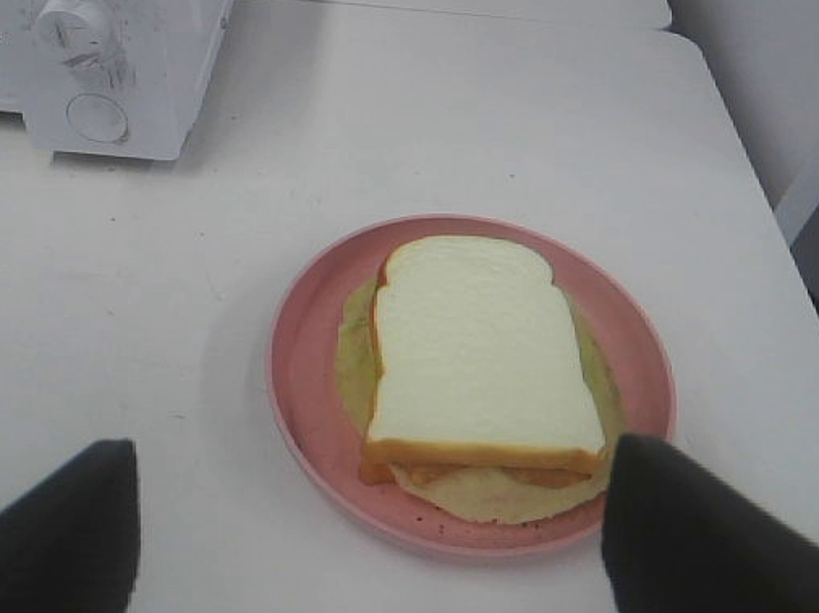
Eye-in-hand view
In the plane perpendicular to the gripper's axis, the tool must move to align with the white microwave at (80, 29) by 0.148 m to the left and 0.045 m up.
The hand is nearer to either the pink plate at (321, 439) or the round button at (94, 115), and that one is the pink plate.
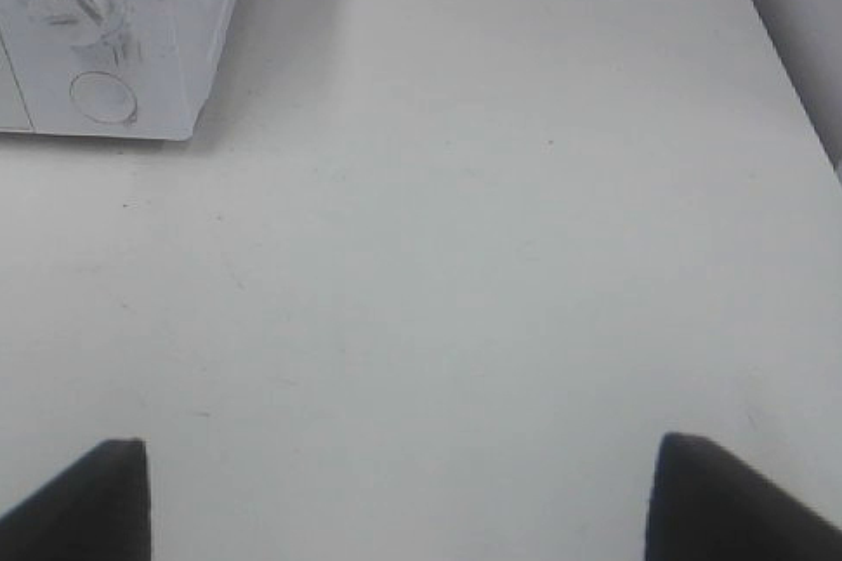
In the plane perpendicular to the gripper's axis, the tool must move to align with the white microwave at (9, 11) by 0.196 m to the left and 0.038 m up.
